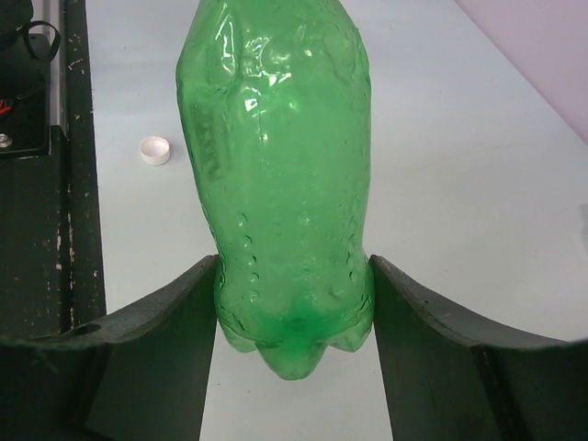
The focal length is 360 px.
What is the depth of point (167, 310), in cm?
8.8
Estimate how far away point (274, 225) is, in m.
0.108
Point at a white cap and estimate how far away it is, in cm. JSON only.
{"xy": [154, 150], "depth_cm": 39.6}
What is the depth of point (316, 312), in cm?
11.8
